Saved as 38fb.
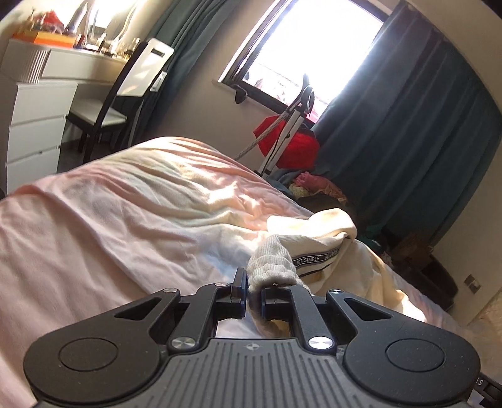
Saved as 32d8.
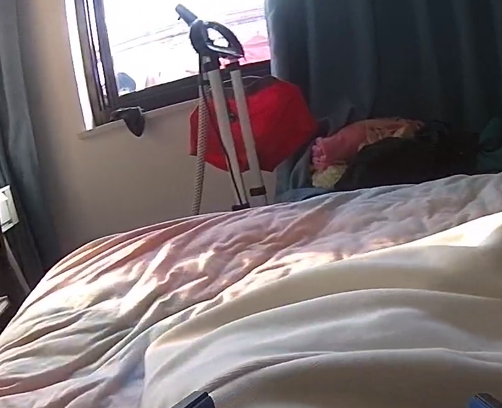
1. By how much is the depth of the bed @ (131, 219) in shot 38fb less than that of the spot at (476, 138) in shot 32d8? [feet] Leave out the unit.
3.3
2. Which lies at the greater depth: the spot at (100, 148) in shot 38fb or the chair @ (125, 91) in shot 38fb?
spot at (100, 148) in shot 38fb
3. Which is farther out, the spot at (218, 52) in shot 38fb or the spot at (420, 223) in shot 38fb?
spot at (420, 223) in shot 38fb
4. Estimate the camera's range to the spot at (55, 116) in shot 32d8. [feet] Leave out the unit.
5.9
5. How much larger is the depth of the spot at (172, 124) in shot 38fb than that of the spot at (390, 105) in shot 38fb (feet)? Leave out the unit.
1.1
